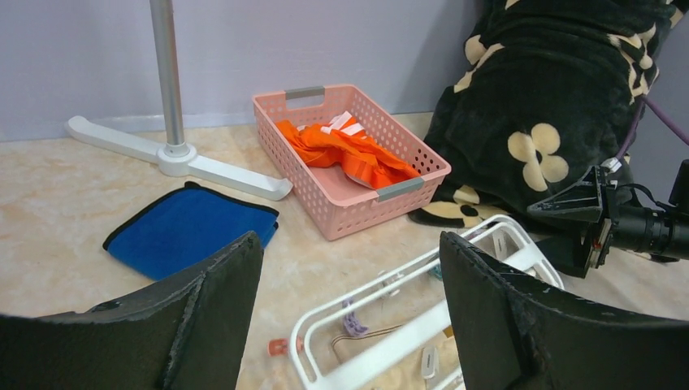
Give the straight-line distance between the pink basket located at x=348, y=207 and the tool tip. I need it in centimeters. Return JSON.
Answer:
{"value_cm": 28.4}
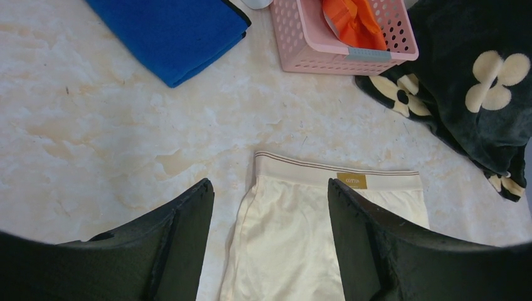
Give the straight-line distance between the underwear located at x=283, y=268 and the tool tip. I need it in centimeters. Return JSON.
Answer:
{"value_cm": 23.1}
